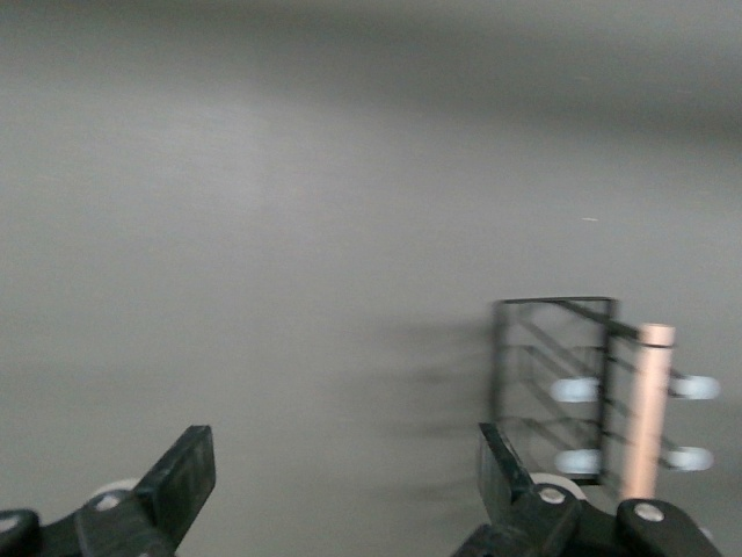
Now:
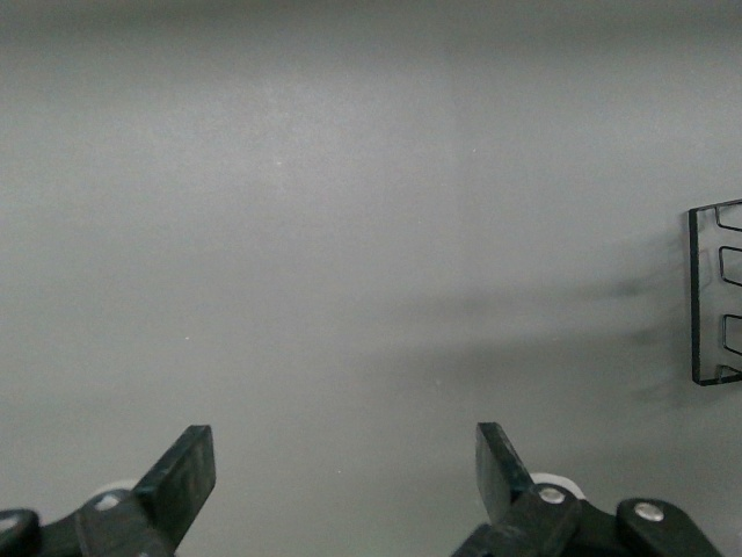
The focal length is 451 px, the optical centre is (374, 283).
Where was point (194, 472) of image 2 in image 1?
on the gripper
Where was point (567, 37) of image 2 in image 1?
[386, 98]
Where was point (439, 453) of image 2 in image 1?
[200, 529]
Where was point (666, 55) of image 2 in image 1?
[486, 136]
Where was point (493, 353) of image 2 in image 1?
[271, 425]
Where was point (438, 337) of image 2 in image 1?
[211, 398]
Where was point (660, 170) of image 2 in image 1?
[470, 254]
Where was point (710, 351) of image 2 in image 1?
hidden
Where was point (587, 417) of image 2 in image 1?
[369, 509]
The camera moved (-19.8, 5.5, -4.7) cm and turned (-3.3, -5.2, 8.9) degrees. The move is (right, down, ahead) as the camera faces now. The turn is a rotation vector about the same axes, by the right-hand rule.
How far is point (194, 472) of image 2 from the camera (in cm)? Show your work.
Match in image 1: it moves with the camera, so can't triangulate
Depth by eye ≈ 13.5 cm
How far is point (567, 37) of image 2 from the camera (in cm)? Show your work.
Match in image 1: (386, 98)
Lens distortion: small
Without the rotation = (386, 98) rotated by (3.3, 5.2, -8.9) degrees = (396, 63)
Shift in x = 396 - 567 = -171 px
Pixels from centre = 396 - 374 = 22 px
Depth = (focal length · move right - pixels from centre · move ahead) / shift = (451 · (-19.8) - 22 · (-4.7)) / (-171) = (-8929.8 - (-103.4)) / (-171) = -8826.4 / (-171) = 51.6 cm
